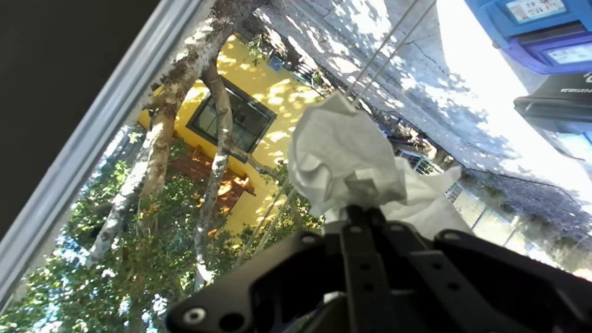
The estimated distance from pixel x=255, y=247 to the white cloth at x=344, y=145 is 438 cm.
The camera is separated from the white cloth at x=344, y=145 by 15 cm.
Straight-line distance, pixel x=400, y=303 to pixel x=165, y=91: 469 cm.
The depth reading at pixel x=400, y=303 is 9 cm.
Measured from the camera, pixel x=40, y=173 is 12 cm away.
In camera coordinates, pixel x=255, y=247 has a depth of 437 cm.
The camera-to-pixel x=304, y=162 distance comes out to 15 cm.
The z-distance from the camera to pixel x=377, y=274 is 9 cm.
